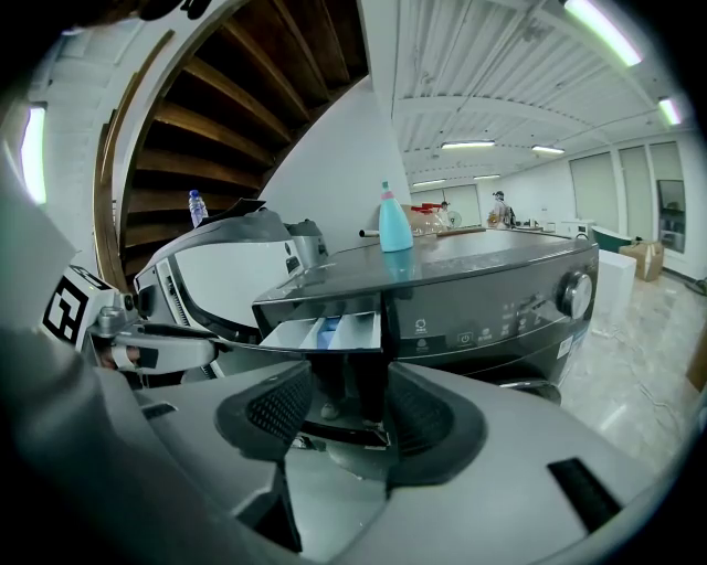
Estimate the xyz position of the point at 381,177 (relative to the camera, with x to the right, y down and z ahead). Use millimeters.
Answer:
(283, -996, 1453)

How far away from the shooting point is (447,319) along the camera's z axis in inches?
6.59

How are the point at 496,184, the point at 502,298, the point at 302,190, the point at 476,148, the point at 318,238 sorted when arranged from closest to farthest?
the point at 502,298 → the point at 318,238 → the point at 302,190 → the point at 476,148 → the point at 496,184

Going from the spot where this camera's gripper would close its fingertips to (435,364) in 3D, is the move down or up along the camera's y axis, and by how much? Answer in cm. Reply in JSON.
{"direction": "down", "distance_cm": 5.5}

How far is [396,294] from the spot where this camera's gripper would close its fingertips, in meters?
0.10

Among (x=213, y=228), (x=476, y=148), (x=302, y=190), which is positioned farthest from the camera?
(x=476, y=148)

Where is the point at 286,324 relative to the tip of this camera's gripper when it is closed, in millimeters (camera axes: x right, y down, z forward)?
(-93, 16, 133)

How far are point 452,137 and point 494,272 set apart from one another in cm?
426.3

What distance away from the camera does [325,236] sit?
1.63 meters

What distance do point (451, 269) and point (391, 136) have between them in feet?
6.05

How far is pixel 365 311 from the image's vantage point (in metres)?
0.20

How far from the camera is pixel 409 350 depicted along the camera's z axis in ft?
0.60

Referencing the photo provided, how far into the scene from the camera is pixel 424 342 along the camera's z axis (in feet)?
0.58

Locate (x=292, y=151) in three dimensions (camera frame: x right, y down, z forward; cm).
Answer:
(-59.3, -126.2, 134.9)

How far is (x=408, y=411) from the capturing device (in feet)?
0.23

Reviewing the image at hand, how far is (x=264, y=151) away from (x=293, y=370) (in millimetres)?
1869

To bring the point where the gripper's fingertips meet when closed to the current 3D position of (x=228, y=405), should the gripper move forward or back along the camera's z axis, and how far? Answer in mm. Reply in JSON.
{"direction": "back", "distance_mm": 67}

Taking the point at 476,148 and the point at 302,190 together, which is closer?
the point at 302,190

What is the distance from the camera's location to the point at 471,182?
3986 millimetres

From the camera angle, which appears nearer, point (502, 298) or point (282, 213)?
point (502, 298)

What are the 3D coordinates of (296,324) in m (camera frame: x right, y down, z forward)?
(-0.084, 0.069, 0.238)

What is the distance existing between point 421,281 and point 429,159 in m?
4.78

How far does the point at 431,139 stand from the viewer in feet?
8.80

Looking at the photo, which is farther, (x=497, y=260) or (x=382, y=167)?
(x=382, y=167)

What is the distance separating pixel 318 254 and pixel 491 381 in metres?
1.25

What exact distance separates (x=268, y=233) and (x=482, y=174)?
5.75m

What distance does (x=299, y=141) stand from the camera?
131.2 centimetres
